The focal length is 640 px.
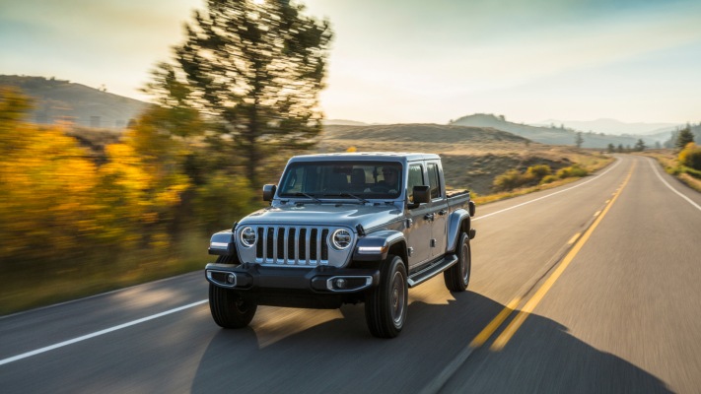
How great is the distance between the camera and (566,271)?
34.5 feet

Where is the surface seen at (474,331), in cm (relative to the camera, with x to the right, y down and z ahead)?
(128, 138, 656)

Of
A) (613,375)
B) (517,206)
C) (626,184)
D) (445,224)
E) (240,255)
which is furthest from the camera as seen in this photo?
(626,184)

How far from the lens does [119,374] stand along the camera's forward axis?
5074 millimetres

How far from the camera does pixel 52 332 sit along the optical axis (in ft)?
21.0

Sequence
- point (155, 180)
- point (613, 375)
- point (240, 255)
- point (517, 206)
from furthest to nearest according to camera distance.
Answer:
point (517, 206)
point (155, 180)
point (240, 255)
point (613, 375)

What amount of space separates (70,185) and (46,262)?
1224 mm

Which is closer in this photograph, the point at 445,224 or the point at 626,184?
the point at 445,224

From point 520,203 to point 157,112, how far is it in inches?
732

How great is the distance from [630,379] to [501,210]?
63.4 ft

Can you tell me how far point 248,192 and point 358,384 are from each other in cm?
1145

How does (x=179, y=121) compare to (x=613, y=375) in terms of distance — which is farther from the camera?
(x=179, y=121)

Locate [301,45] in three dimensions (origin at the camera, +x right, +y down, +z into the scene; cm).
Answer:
(-144, -441, 1861)

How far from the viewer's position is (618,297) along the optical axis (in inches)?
328

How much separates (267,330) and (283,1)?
544 inches

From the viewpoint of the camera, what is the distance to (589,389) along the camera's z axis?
482 centimetres

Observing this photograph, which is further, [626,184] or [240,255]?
[626,184]

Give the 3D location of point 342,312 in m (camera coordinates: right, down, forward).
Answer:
(-0.09, 1.33, 7.34)

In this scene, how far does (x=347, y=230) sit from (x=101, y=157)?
7.26 meters

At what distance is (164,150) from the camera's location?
43.3 feet

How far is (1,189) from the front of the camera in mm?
8867

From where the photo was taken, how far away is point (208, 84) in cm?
1730

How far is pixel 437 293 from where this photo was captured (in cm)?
874
